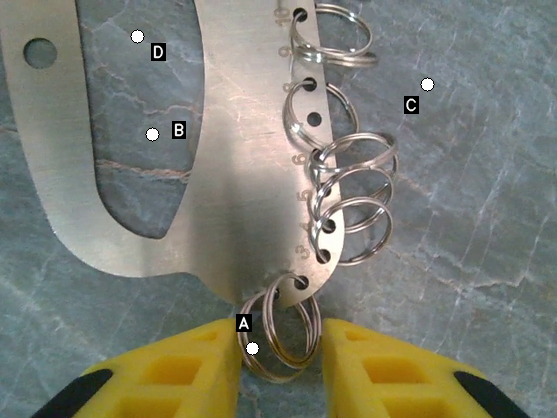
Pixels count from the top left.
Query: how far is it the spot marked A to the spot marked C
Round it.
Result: Around 4 inches.
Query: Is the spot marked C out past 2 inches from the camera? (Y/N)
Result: Y
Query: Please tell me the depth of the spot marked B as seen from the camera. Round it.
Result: Depth: 4 inches.
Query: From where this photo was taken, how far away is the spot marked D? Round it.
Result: 4 inches, roughly.
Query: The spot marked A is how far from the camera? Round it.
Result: 4 inches, roughly.
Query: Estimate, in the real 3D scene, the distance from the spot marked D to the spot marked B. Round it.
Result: 1 inch
